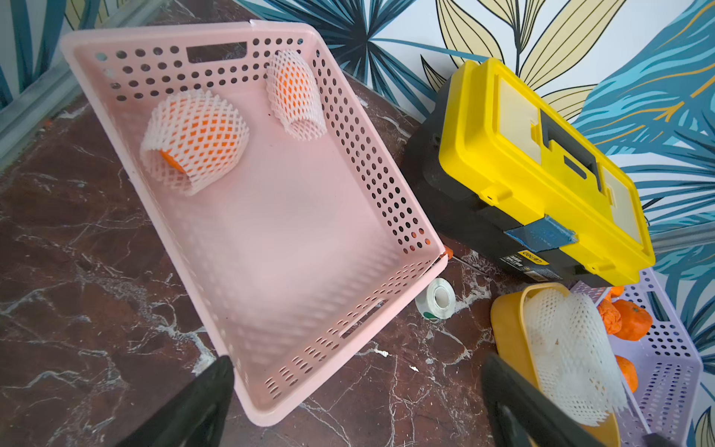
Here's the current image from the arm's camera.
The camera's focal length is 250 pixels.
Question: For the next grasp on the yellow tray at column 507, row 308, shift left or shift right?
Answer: right

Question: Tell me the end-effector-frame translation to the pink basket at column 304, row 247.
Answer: left 67 millimeters; down 83 millimeters; forward 211 millimeters

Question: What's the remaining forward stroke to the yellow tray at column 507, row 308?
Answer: 231 millimeters

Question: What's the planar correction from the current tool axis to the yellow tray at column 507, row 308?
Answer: right 237 millimeters; down 201 millimeters

